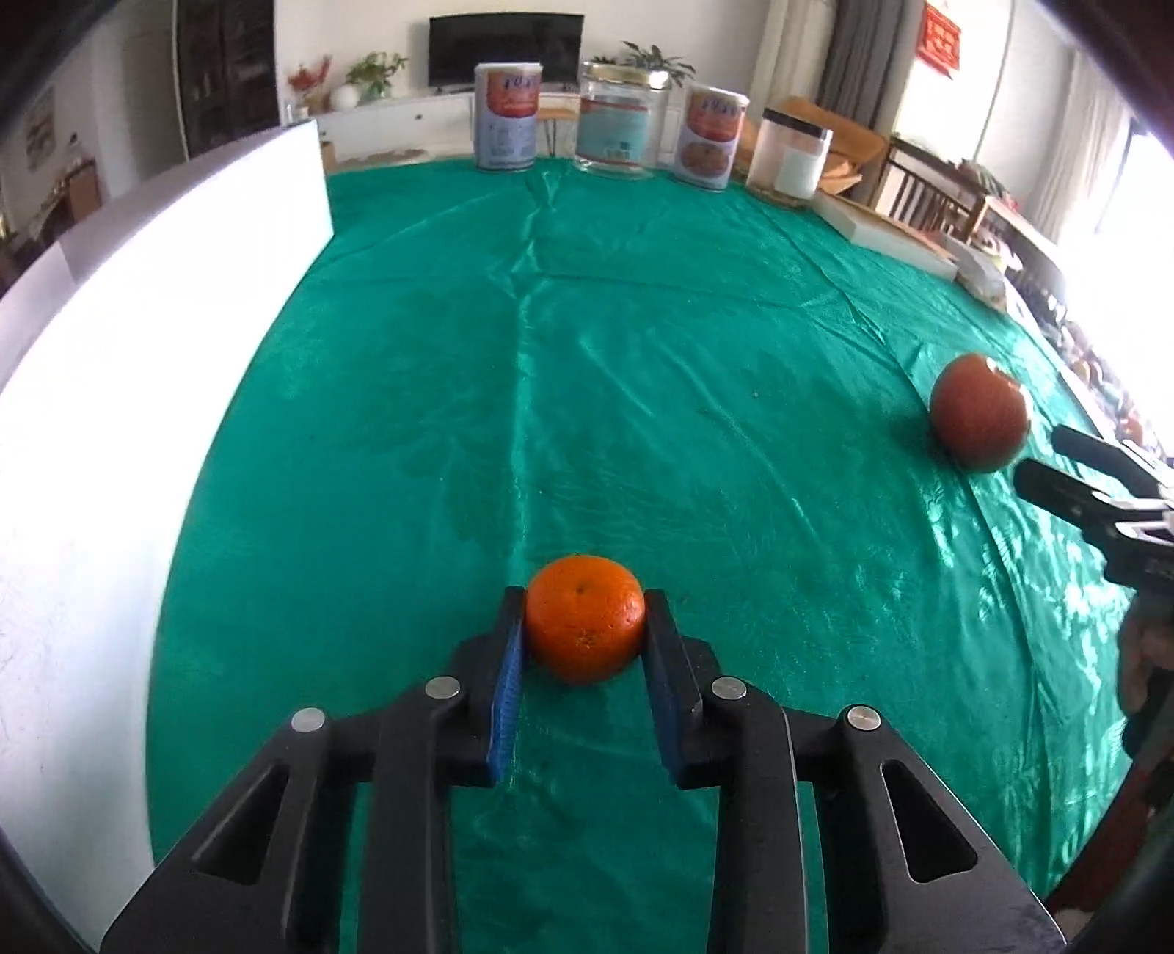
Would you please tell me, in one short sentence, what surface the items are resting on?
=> They are resting on a surface covered with a creased green cloth or sheet.
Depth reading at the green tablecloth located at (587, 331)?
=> about 21.2 cm
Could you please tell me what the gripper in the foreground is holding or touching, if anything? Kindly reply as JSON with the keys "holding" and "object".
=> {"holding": true, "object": "orange citrus fruit"}
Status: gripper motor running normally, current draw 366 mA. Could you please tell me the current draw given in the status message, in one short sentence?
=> The reported current draw is 366 mA.
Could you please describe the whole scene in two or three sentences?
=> A black two-fingered gripper is at work over a green-covered surface, with an orange citrus fruit between its fingers and a reddish round fruit off to the right, near another dark gripper-like tool. Several canisters and jars stand along the far edge. Behind them is a bright room with a television, potted plants and curtains.
